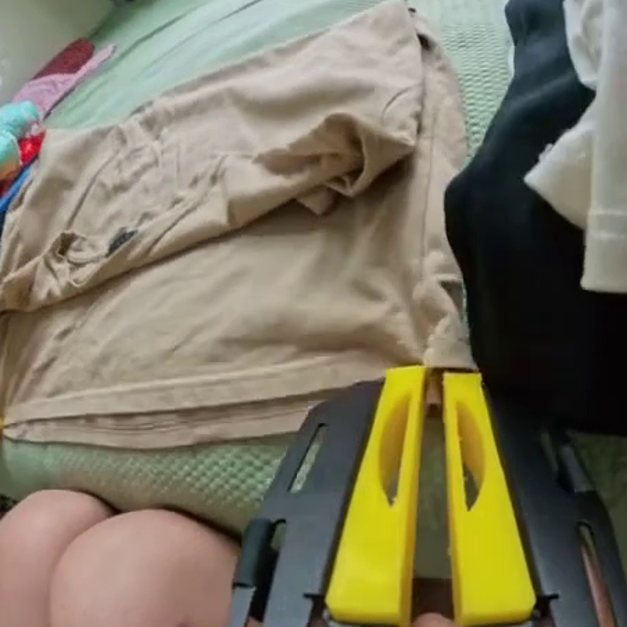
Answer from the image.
Please estimate how far point x=574, y=183 lies from point x=605, y=297. Answer in mm. Roughly is fine. Number only.
Answer:
36
From where the camera stands, is point x=271, y=189 or point x=574, y=183 closer?
Answer:
point x=574, y=183
Say how far point x=271, y=189 is from point x=310, y=533. Answer in mm. Roughly is fine. Number only.
Answer:
222
Can you tell how far point x=272, y=171 is from the camera, in mm? Roughly is fine. Number only.
Answer:
263
Along the viewing direction, how far away is point x=203, y=307, in mm? Roughly is fine. Number only.
Answer:
249
Point x=605, y=297 nearer to the lens than point x=609, y=475? (yes/no)
Answer:
yes
Not the pixel distance, the real one: how far is point x=203, y=307 from point x=272, y=171, in mm? Roughly is fine. Number only.
Answer:
99
Less than 50 mm between the lens and point x=310, y=533? (yes/no)
Answer:
no
